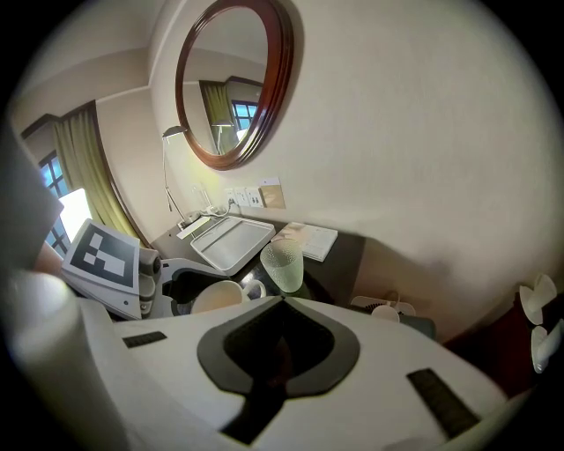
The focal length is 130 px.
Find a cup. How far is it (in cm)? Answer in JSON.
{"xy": [280, 255], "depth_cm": 27.6}
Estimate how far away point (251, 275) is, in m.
0.33
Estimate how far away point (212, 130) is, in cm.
47.2
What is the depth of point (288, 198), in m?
0.46
